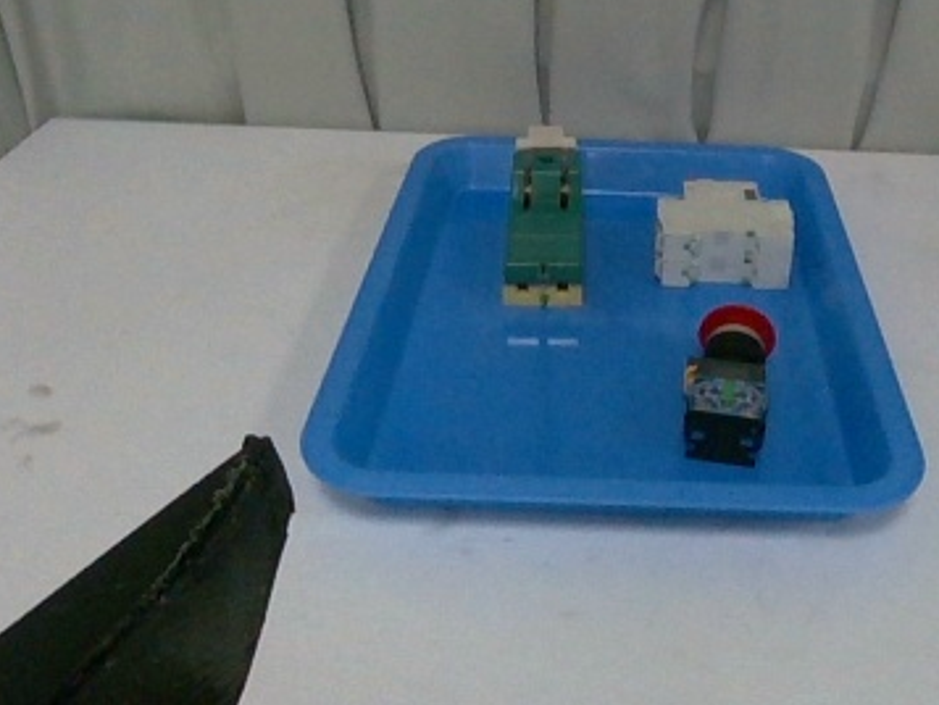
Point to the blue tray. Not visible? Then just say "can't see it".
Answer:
(419, 419)
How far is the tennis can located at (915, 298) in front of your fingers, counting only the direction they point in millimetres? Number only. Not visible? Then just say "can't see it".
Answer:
can't see it
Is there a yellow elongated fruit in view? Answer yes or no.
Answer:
No
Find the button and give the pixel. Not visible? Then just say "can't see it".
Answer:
(729, 380)
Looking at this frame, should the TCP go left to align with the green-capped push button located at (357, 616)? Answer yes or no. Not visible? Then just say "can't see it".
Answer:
can't see it
